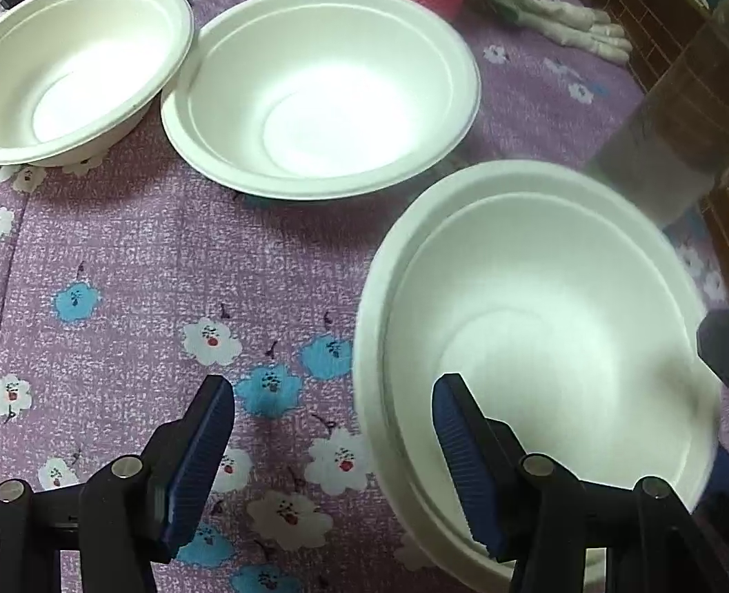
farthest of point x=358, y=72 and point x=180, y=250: Point x=358, y=72
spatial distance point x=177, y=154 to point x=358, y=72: 9.9 cm
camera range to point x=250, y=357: 14.8 cm
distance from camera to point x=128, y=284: 14.6 cm
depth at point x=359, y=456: 14.4 cm
